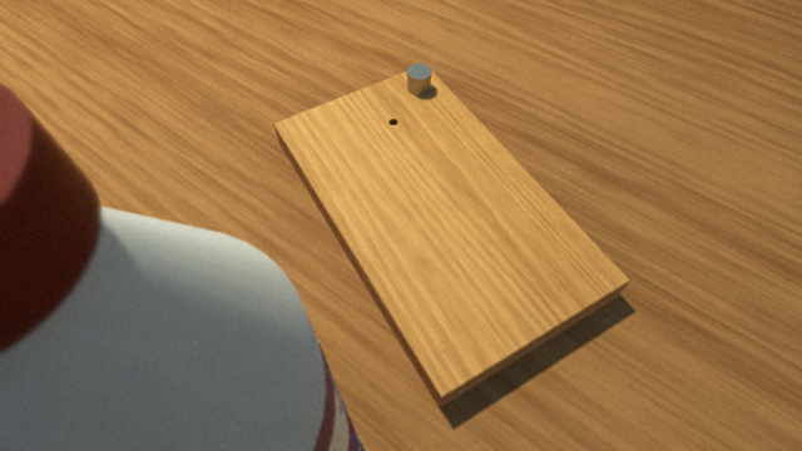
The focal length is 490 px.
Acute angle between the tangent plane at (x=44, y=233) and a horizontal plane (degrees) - 90 degrees
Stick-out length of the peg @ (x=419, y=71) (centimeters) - 1.3 cm
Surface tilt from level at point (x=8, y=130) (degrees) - 0 degrees
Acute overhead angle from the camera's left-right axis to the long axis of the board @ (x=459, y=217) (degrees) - 60 degrees
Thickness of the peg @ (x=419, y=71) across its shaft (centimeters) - 1.4 cm
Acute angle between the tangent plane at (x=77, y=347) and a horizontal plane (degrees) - 63 degrees
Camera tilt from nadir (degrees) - 33 degrees
